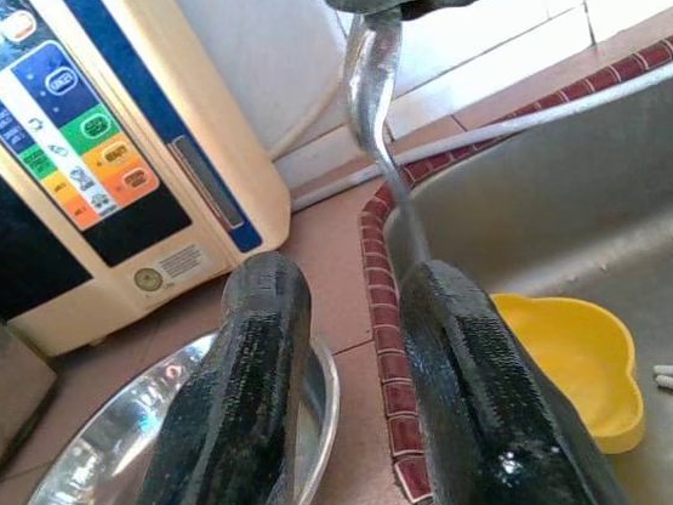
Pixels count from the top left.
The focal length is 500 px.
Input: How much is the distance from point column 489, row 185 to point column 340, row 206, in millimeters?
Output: The distance is about 124 millimeters.
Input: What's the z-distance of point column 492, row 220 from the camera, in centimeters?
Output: 41.7 centimeters, roughly.
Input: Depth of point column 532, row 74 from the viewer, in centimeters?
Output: Estimated at 45.2 centimeters.
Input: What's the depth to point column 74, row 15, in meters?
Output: The depth is 0.268 meters.
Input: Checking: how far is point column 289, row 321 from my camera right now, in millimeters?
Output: I'd estimate 78 millimeters.
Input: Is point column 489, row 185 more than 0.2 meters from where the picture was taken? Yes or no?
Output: yes
